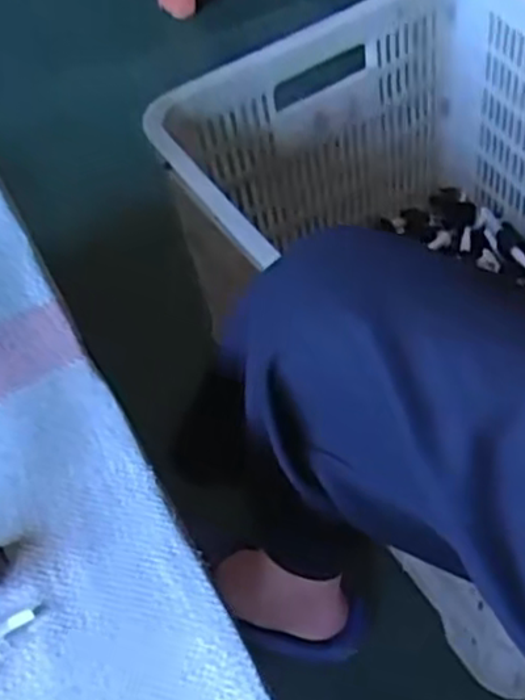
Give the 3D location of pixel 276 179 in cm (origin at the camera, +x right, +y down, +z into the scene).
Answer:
(1.8, -19.9, 103.9)

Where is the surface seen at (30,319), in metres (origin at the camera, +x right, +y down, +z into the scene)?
(-0.150, -0.018, 0.577)

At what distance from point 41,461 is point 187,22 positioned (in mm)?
1427

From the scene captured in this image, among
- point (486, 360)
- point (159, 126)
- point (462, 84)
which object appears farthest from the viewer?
point (462, 84)

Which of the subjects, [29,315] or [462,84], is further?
[462,84]

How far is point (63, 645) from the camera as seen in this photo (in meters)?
0.430

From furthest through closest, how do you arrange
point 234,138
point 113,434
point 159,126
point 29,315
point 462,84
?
point 462,84
point 234,138
point 159,126
point 29,315
point 113,434

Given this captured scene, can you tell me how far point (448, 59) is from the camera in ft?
3.699

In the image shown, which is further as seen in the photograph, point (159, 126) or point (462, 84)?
point (462, 84)

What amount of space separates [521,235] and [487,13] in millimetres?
279

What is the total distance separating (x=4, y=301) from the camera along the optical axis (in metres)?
0.592

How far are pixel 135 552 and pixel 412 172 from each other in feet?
2.740

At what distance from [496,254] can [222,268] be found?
38.7cm

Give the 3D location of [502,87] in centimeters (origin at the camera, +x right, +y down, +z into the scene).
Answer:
(29.6, -32.0, 106.6)

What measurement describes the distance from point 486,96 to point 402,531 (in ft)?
2.538

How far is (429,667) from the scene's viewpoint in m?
0.805

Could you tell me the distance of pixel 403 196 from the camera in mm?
1170

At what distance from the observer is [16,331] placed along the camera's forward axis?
1.874ft

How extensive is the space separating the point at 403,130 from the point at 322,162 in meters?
0.139

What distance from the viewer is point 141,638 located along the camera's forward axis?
0.427 metres

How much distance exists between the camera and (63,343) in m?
0.560

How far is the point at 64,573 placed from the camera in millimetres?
455
